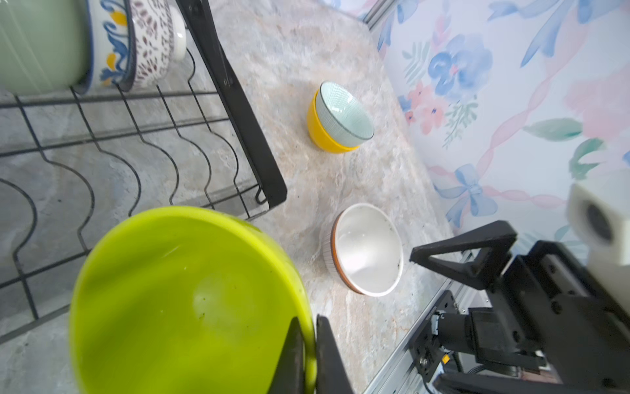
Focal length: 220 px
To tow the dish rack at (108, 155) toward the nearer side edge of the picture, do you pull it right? no
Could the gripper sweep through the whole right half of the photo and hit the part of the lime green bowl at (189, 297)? no
